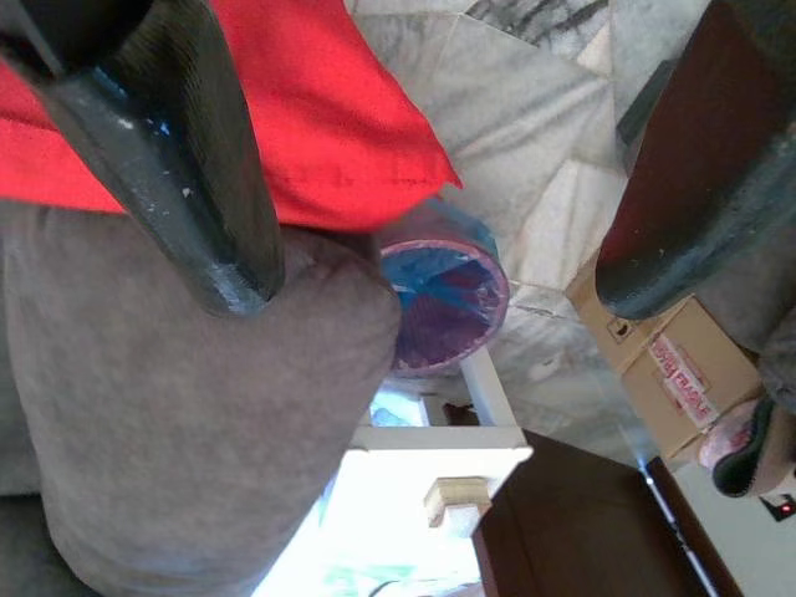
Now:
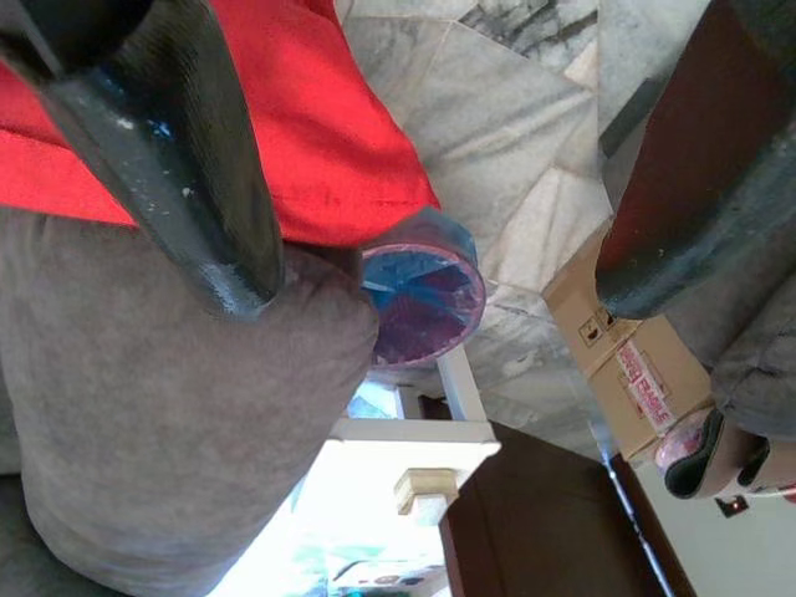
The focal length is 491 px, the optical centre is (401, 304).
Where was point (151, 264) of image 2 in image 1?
[157, 250]
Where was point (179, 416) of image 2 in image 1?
[194, 414]
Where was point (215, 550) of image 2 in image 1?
[240, 565]
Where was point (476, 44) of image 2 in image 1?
[485, 36]
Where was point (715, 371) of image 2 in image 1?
[763, 354]
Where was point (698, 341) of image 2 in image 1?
[740, 324]
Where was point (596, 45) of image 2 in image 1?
[608, 29]
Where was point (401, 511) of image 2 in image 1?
[431, 524]
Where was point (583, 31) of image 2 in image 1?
[595, 16]
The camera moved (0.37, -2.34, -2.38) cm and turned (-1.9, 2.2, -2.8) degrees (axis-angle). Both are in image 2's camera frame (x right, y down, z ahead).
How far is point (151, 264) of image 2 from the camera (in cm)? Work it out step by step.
Same point in image 1: (157, 250)
Lens distortion: small
Without the rotation = (157, 250) rotated by (1.9, -2.2, 2.8) degrees = (135, 220)
Parallax in y = 220 − 264 = -44 px
Pixels from centre = 220 − 304 = -84 px
Depth = (focal length × move down − pixels from centre × move ahead) / parallax = (491 × (-2.34) − (-84) × (-2.38)) / (-44) = (-1148.94 − 199.92) / (-44) = -1348.86 / (-44) = 30.7 cm
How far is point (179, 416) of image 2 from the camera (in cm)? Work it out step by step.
Same point in image 1: (194, 414)
Lens distortion: small
Without the rotation = (194, 414) rotated by (1.9, -2.2, 2.8) degrees = (168, 388)
Parallax in y = 388 − 416 = -28 px
Pixels from centre = 388 − 304 = 84 px
Depth = (focal length × move down − pixels from centre × move ahead) / parallax = (491 × (-2.34) − 84 × (-2.38)) / (-28) = (-1148.94 − (-199.92)) / (-28) = -949.02 / (-28) = 33.9 cm
